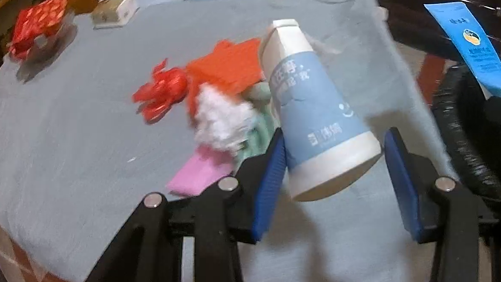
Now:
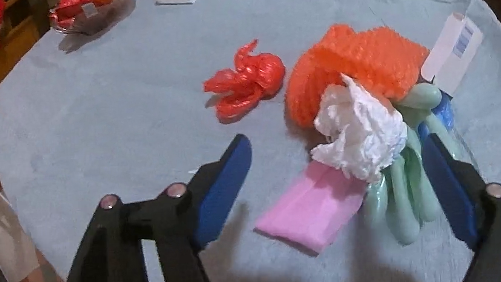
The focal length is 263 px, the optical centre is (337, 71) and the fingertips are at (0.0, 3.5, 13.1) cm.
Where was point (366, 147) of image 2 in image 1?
[212, 130]
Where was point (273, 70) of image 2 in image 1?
[179, 80]
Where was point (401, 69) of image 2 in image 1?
[240, 74]
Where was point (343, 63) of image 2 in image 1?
[201, 73]
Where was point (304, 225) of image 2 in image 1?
[190, 181]
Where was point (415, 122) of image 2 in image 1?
[262, 108]
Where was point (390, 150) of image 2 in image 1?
[240, 130]
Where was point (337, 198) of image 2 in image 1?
[214, 165]
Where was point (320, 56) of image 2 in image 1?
[189, 70]
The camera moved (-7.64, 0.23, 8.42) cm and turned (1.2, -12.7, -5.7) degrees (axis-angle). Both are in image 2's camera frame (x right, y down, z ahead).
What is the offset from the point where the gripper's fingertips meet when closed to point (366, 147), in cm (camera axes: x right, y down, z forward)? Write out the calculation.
In image 1: (212, 130)
Lens distortion: too large to triangulate
Estimated depth ≈ 13.7 cm
Right of the camera ≈ 1.6 cm
Down from the camera ≈ 4.1 cm
From the fingertips = (right, down, depth) - fingertips = (1.6, 4.1, 13.7) - (0.0, 3.5, 13.1) = (1.6, 0.6, 0.6) cm
Would the fingertips close on that exact spot? yes
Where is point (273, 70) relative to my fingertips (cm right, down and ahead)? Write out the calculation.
In image 1: (179, 80)
Lens distortion: too large to triangulate
Estimated depth ≈ 26.5 cm
Right of the camera ≈ -6.6 cm
Down from the camera ≈ -0.2 cm
From the fingertips = (right, down, depth) - fingertips = (-6.6, -0.2, 26.5) - (0.0, 3.5, 13.1) = (-6.6, -3.7, 13.4) cm
Would the fingertips close on that exact spot? no
